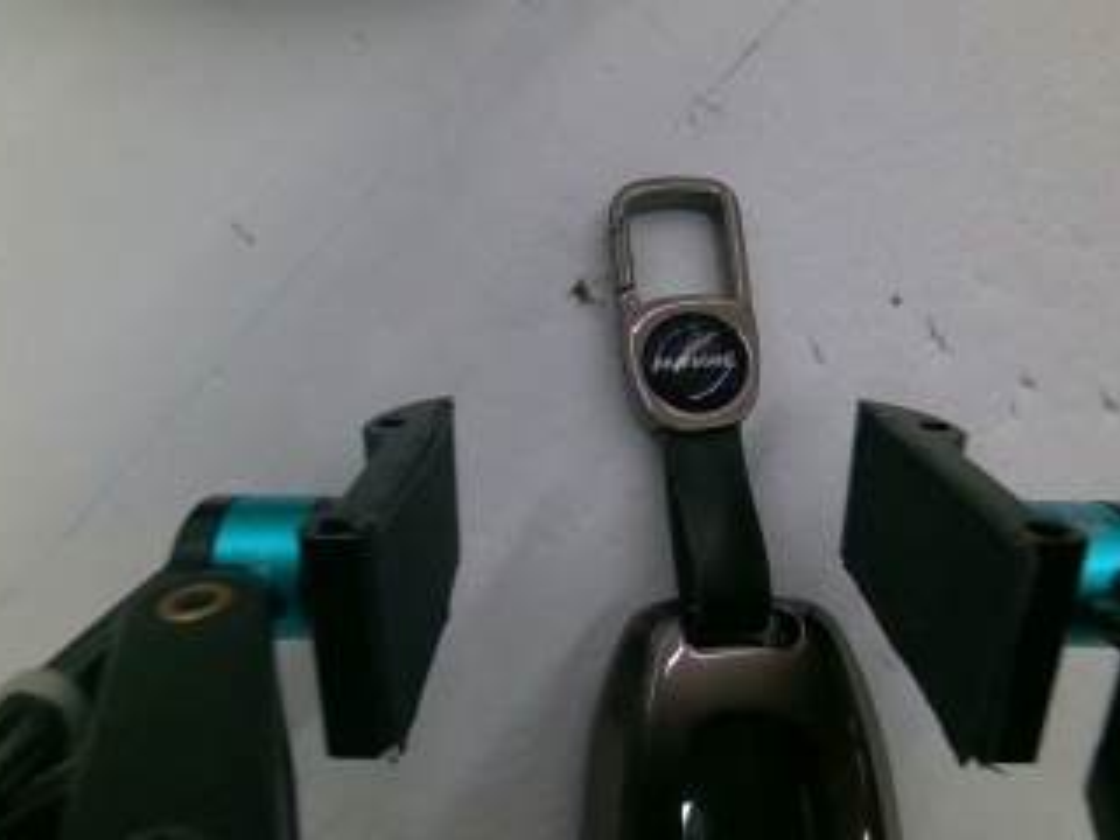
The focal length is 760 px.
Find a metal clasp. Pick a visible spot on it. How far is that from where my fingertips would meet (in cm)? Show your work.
Where the fingertips would meet: at (650, 463), depth: about 11.2 cm
Metal clasp: at (691, 351), depth: about 11.4 cm
Ahead = object depth - fingertip depth = 11.4 - 11.2 = 0.2 cm
Right of the fingertips: about 0.6 cm
Down from the fingertips: about -1.7 cm
Distance = sqrt(ahead^2 + right^2 + down^2) = sqrt(0.2^2 + 0.6^2 + (-1.7)^2) = 1.8 cm
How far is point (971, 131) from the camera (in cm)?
13.4
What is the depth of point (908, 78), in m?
0.136
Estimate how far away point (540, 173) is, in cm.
12.8
